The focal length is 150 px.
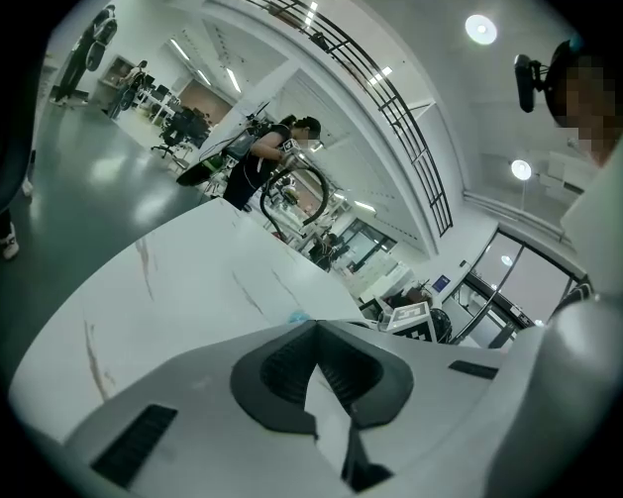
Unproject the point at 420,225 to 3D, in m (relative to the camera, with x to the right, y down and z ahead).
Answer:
(2.586, -0.564, 3.072)

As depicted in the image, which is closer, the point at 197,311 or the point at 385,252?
the point at 197,311

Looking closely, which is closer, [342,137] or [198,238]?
[198,238]

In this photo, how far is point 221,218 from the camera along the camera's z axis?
36.2 cm

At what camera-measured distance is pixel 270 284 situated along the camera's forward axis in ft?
1.023

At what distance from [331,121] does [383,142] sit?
1.170 meters

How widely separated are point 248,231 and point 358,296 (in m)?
4.581

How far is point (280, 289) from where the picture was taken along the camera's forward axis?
0.324 m

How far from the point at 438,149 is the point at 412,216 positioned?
1.863 metres

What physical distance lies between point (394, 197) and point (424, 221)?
927 millimetres

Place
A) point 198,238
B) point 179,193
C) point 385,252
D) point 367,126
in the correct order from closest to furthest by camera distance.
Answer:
point 198,238
point 179,193
point 367,126
point 385,252

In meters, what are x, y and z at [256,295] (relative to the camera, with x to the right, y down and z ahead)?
(-0.098, 0.083, 0.251)

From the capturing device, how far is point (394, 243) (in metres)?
4.819

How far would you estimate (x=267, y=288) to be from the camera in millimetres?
294

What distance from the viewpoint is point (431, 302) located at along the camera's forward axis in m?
2.962

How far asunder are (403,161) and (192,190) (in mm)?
3541

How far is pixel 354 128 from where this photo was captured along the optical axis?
1.995m

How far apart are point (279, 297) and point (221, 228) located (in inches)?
8.52

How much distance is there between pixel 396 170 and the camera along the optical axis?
2337mm

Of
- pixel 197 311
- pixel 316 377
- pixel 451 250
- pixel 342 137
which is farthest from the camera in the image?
pixel 451 250

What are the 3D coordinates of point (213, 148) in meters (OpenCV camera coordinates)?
(-1.323, -1.358, 1.579)

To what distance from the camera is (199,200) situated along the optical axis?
1.837 metres

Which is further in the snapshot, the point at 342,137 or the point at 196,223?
the point at 342,137
